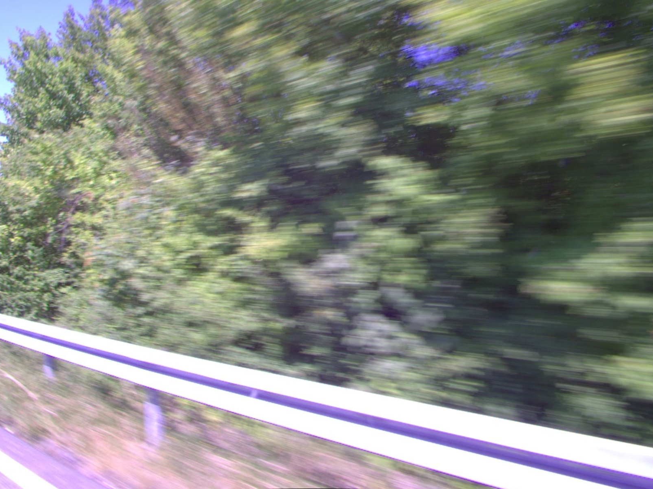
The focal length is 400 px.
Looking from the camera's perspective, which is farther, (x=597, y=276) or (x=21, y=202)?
(x=21, y=202)

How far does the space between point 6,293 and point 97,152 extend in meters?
3.47

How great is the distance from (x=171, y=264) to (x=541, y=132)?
3875 mm

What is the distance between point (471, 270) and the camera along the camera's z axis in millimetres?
2683

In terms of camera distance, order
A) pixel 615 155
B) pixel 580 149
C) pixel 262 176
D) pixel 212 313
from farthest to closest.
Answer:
pixel 262 176 > pixel 212 313 > pixel 615 155 > pixel 580 149

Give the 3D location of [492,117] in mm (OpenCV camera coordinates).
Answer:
(974, -720, 2404)

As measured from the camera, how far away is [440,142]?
4286 mm

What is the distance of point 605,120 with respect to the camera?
1.91 m

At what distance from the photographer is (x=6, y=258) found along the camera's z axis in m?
8.46

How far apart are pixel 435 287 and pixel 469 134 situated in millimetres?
1193

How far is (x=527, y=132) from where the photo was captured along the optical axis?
228 cm

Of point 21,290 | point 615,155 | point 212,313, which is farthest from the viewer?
point 21,290

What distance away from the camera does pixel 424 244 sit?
11.0ft

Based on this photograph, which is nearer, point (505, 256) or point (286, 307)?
point (505, 256)

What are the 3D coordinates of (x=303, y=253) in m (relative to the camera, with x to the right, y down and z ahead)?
(-0.19, 0.07, 3.36)

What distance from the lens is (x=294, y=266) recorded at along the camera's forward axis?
343cm

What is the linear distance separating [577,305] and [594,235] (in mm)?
968

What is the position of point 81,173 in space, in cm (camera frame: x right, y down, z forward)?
(-537, -149, 861)

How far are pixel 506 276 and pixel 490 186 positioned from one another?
66 cm

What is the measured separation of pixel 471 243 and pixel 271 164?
7.63ft

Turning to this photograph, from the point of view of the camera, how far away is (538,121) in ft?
7.11

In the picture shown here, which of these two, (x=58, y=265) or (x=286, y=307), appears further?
(x=58, y=265)

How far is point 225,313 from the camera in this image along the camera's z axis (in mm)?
3954
